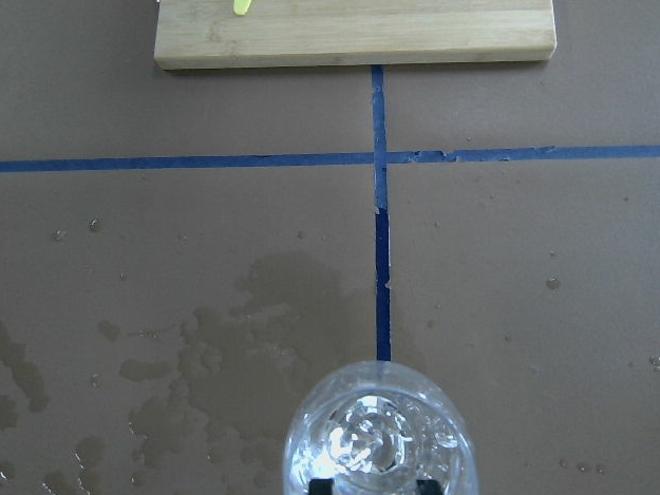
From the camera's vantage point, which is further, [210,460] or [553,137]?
[553,137]

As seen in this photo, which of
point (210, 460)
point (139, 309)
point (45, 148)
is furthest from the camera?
point (45, 148)

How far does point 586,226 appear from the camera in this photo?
36.8 cm

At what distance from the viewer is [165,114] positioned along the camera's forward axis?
1.364 ft

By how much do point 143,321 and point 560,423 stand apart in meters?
0.31

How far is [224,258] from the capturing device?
38.4 centimetres

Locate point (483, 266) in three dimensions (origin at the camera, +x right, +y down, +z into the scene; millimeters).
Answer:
(115, 14, 367)

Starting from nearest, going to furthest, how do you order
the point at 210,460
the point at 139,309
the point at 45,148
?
the point at 210,460
the point at 139,309
the point at 45,148

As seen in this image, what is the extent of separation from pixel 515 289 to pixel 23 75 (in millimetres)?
457

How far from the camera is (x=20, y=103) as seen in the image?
42.9 cm

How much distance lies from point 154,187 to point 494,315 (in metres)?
0.29

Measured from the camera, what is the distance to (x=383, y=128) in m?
0.40

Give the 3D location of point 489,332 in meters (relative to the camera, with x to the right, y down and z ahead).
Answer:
(0.116, 0.062, 0.356)

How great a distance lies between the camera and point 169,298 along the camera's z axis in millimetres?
380

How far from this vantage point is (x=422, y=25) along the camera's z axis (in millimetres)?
398

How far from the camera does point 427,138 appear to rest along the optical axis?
393 mm

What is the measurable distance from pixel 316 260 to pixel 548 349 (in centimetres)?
18.1

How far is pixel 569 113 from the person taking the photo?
38.9 cm

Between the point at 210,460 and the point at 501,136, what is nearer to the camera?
the point at 210,460

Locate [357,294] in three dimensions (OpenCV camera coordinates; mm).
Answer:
(21, 36, 369)

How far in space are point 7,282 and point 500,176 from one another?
1.315ft

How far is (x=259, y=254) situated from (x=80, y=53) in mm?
251

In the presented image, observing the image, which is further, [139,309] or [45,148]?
[45,148]
